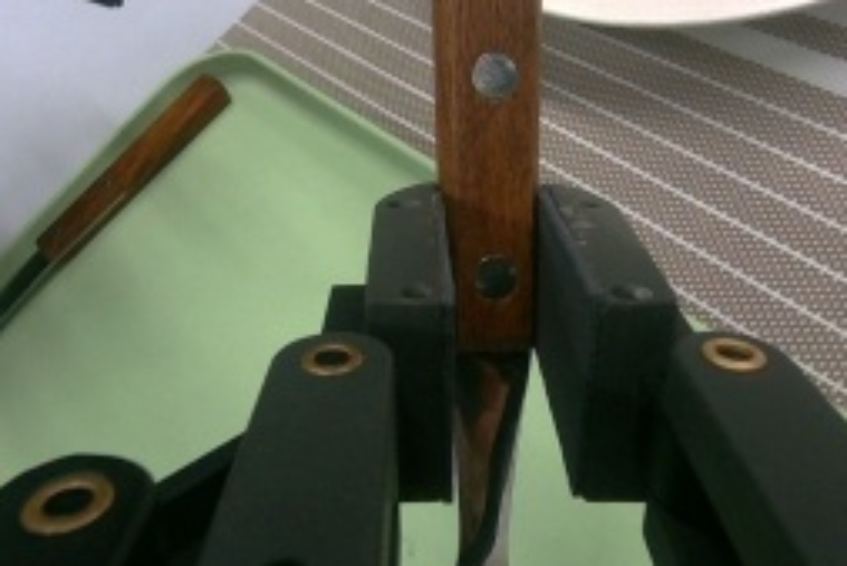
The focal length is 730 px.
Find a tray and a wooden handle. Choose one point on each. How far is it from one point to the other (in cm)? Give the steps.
Tray: at (122, 370), depth ≈ 25.7 cm
Wooden handle: at (205, 98), depth ≈ 29.6 cm
Difference across the image ≈ 10.6 cm
Depth difference = 29.6 − 25.7 = 3.9 cm
Straight-line distance = √(difference across the image² + depth difference²) = √(10.6² + 3.9²) = 11.3 cm
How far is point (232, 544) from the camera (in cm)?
5.0
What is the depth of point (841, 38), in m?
0.218
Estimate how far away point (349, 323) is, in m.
0.086
